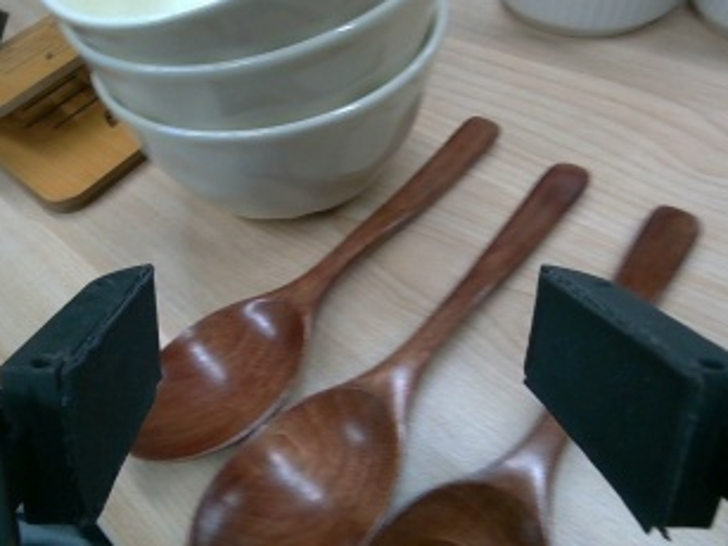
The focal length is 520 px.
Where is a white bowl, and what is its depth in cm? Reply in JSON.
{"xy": [276, 89], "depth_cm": 13.0}
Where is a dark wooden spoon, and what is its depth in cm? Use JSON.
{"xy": [299, 492], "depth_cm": 13.6}
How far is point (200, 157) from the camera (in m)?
0.154
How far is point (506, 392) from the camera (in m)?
0.153
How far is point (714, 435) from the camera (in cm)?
6.3
